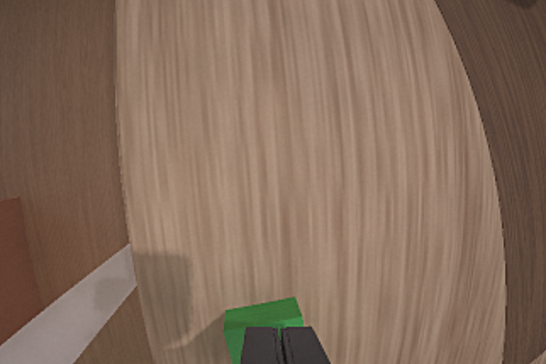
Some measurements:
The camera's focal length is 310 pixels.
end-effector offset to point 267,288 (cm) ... 0 left, 1 up, 3 forward
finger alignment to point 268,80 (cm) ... 0 left, 9 up
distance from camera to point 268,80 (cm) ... 11
